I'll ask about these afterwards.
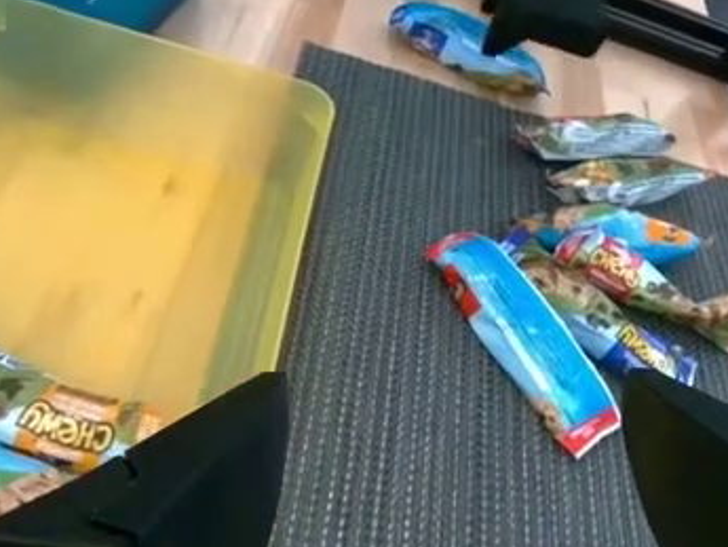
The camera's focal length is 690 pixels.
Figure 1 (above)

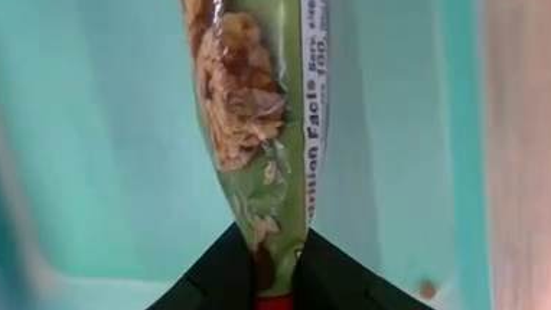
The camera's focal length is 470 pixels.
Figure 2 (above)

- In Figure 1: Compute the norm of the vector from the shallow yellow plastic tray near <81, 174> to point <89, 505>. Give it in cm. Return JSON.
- {"estimate_cm": 33.8}
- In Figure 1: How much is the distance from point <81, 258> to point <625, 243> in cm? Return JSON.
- {"estimate_cm": 30.8}
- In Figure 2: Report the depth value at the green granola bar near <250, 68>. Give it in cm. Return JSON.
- {"estimate_cm": 8.9}
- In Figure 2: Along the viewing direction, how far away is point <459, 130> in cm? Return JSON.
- {"estimate_cm": 18.7}
